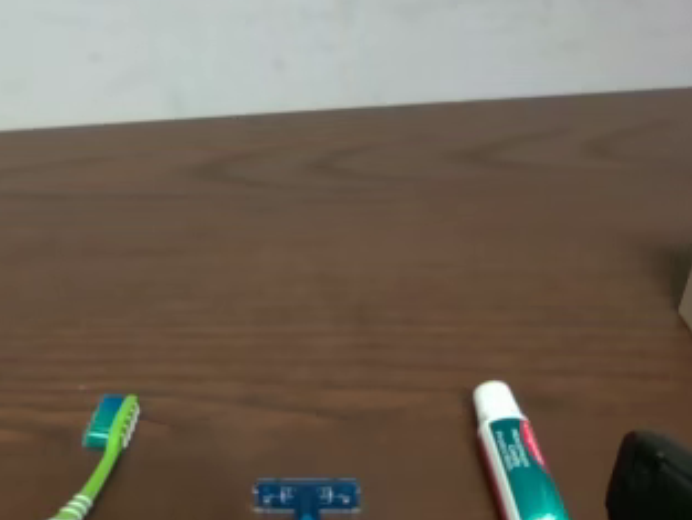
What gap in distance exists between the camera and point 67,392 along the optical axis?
335mm

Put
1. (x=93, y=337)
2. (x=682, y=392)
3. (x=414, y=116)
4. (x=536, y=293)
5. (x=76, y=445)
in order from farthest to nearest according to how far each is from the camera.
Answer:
(x=414, y=116), (x=536, y=293), (x=93, y=337), (x=682, y=392), (x=76, y=445)

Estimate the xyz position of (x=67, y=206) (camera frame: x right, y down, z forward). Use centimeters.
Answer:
(-19.5, -3.7, 48.2)

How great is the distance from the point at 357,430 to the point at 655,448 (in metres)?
0.24

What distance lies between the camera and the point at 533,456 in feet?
0.94

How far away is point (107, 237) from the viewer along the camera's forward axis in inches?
17.70

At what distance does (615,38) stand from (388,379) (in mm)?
402

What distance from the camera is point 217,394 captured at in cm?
33.8

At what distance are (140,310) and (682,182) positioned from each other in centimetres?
36.3

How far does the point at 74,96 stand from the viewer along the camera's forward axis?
1.889 ft

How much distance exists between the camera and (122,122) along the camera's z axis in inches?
23.41

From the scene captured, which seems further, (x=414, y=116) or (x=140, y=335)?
(x=414, y=116)

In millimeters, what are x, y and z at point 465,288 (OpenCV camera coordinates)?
(64, 15, 408)

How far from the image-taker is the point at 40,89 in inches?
22.38

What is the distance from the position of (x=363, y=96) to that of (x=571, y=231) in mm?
227

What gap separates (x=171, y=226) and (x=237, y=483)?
8.27 inches

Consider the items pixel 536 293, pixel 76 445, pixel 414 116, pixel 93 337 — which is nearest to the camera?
pixel 76 445

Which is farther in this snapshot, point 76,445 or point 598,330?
point 598,330

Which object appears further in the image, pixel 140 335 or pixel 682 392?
pixel 140 335

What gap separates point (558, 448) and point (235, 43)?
0.39 m

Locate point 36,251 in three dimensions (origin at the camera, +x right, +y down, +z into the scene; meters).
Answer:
(-0.198, -0.005, 0.437)

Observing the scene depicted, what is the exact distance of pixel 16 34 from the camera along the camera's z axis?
21.25 inches

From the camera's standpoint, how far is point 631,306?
0.40 m
